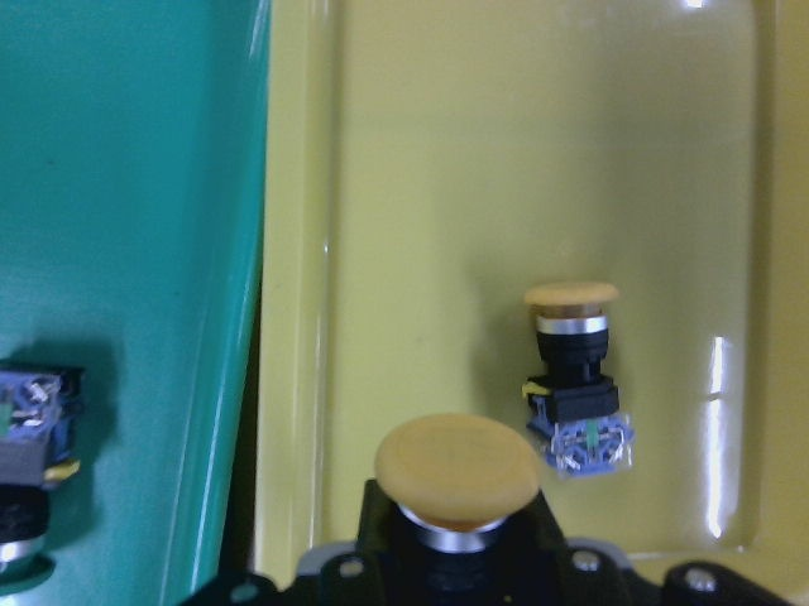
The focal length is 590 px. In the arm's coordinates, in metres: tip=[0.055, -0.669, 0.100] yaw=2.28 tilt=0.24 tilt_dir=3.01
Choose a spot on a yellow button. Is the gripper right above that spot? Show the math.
Yellow button: at (462, 470)
Where the gripper would land: (450, 514)
Gap right in the picture ≈ -0.001 m
Gap up in the picture ≈ 0.016 m
Picture right, in the arm's axes = (cos(yaw), sin(yaw)) = (cos(2.28), sin(2.28)) = (-0.651, 0.759)
Picture up, in the arm's axes = (-sin(yaw), cos(yaw)) = (-0.759, -0.651)
Move = gap right × picture right + gap up × picture up = -0.001 × (-0.651, 0.759) + 0.016 × (-0.759, -0.651) = (-0.011, -0.011) m
New position = tip + move = (0.055, -0.669) + (-0.011, -0.011) = (0.044, -0.680) m
Length of the move = √((-0.011)² + (-0.011)²) = 0.016 m
Lined up (within 0.02 m)? 0.016 < 0.02, so yes
